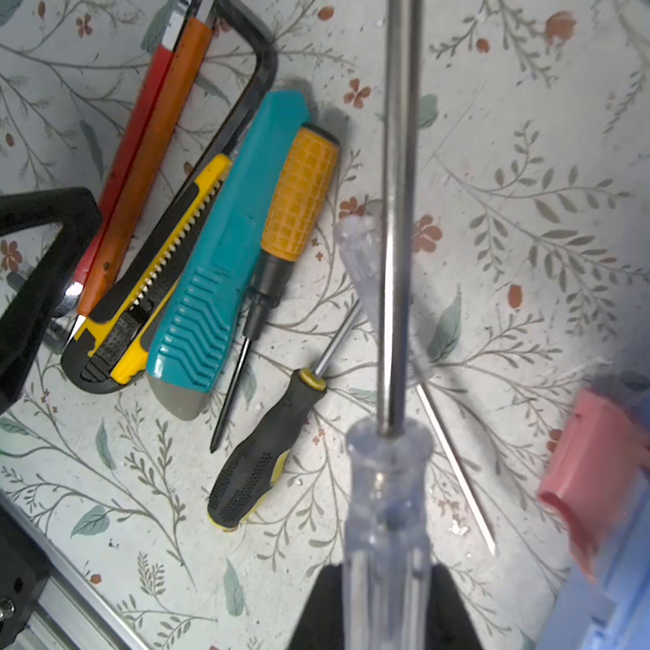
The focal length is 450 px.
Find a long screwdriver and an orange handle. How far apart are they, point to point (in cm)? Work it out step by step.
Long screwdriver: at (314, 151), depth ≈ 19.3 cm
Orange handle: at (190, 54), depth ≈ 22.0 cm
Gap in the image plane ≈ 8.6 cm
Depth gap = 22.0 - 19.3 = 2.7 cm
Distance = √(gap in the image plane² + depth gap²) = √(8.6² + 2.7²) = 9.0 cm
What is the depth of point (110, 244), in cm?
24.1
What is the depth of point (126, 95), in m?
0.24
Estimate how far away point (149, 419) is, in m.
0.25
